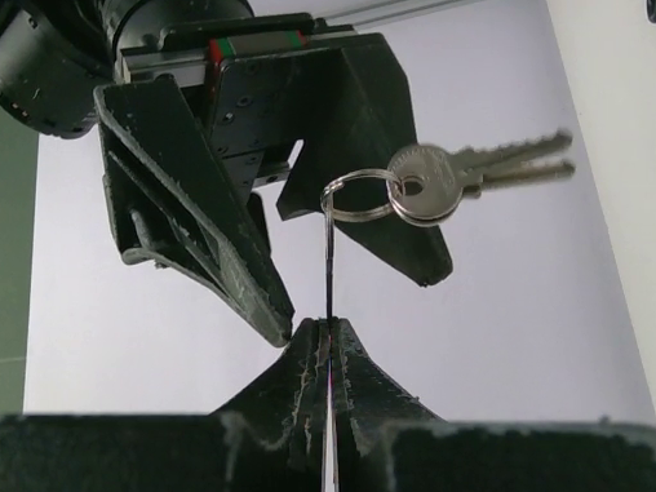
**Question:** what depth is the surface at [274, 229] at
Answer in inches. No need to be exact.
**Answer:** Around 32 inches.

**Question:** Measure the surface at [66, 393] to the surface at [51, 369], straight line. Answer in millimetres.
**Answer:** Around 55 millimetres.

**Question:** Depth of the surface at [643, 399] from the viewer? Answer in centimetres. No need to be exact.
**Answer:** Around 60 centimetres.

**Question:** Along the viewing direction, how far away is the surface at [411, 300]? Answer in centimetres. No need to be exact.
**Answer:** Around 72 centimetres.

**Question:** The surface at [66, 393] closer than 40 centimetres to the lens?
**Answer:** Nope.

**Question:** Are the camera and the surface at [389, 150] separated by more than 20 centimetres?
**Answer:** Nope.

